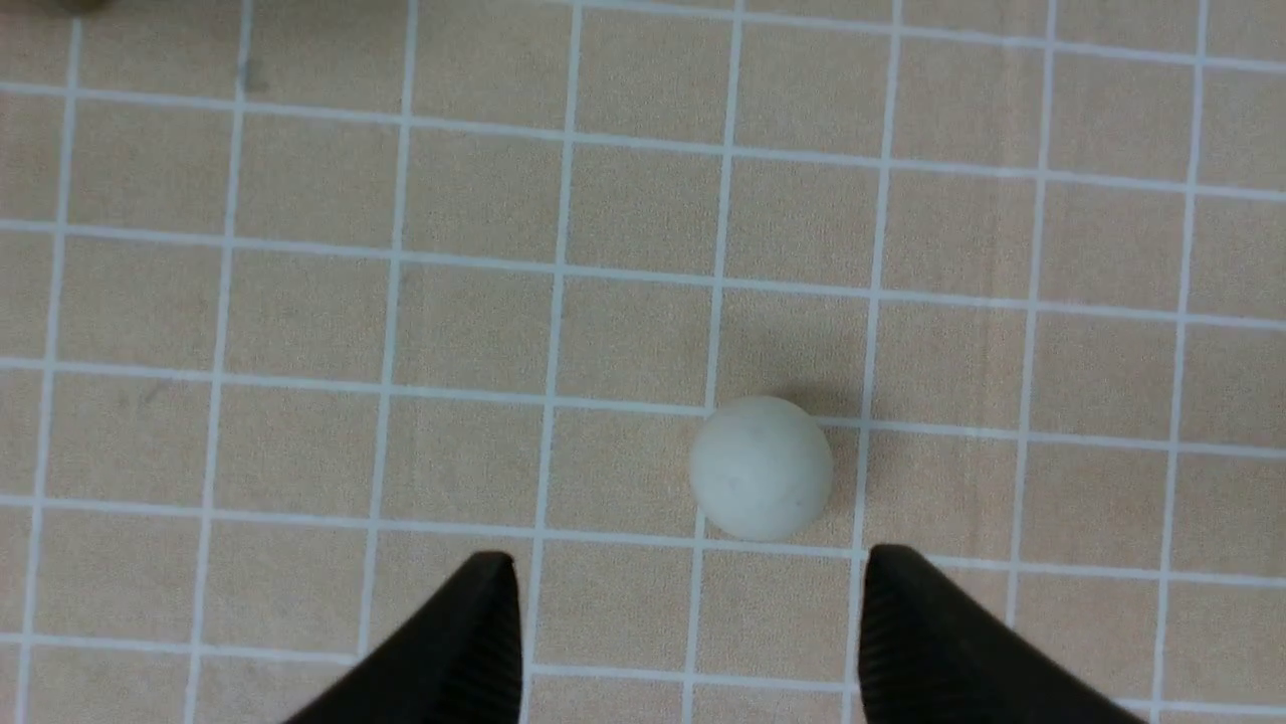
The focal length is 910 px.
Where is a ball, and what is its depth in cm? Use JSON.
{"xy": [761, 466], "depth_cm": 23.8}
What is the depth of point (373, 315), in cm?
27.2
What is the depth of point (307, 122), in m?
0.271
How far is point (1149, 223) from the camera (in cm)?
28.9
